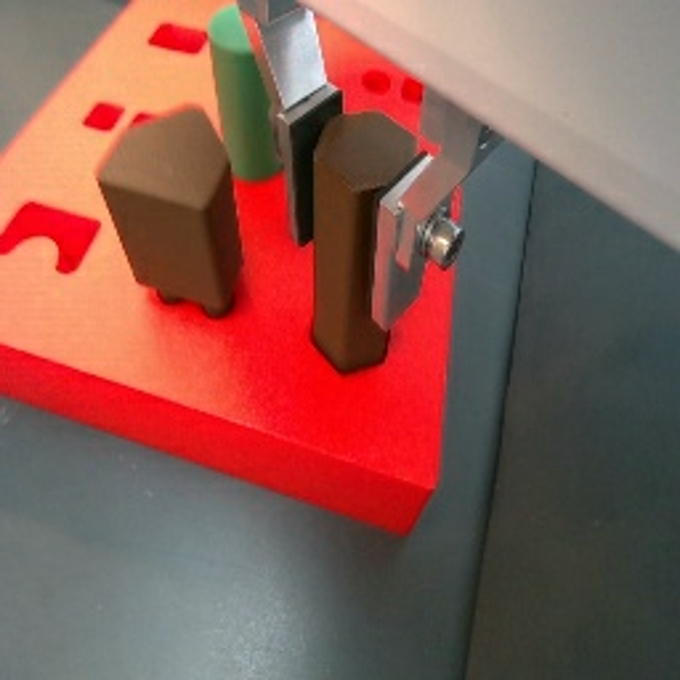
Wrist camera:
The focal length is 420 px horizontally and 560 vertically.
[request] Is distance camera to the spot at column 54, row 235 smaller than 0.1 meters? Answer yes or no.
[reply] no
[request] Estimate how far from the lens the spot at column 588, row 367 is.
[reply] Somewhere near 19.4 centimeters.
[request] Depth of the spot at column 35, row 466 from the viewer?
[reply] That's 19.8 centimeters.
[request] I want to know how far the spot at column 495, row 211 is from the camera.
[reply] The depth is 29.1 centimeters.
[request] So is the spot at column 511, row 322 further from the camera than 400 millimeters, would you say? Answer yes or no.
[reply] no
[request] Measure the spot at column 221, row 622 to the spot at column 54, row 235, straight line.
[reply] Just about 16.5 centimeters.
